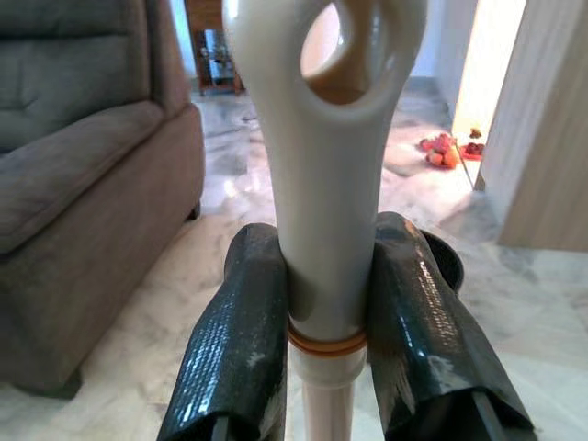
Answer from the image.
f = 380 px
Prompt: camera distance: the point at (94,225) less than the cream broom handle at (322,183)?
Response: No

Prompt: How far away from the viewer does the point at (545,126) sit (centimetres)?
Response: The point at (545,126) is at a depth of 104.7 cm.

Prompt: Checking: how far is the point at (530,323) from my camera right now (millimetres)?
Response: Looking through the camera, the point at (530,323) is about 1008 mm away.

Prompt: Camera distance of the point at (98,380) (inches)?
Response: From the lens, the point at (98,380) is about 36.4 in away.

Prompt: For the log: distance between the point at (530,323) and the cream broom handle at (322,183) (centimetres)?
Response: The distance separating the point at (530,323) and the cream broom handle at (322,183) is roughly 116.9 cm.

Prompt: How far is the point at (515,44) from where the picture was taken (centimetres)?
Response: The point at (515,44) has a depth from the camera of 129.8 cm.

